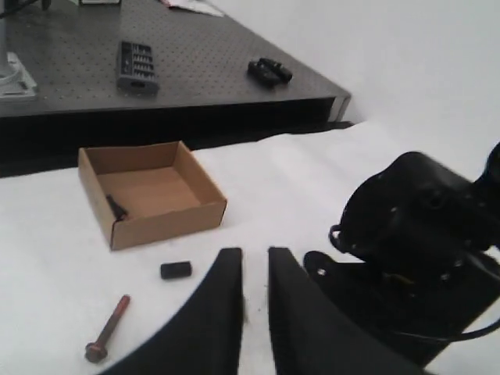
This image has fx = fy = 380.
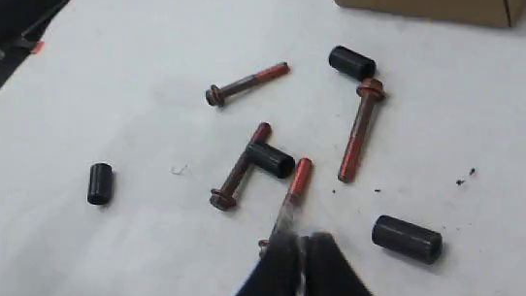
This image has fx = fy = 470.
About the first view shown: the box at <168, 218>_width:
15.8 cm
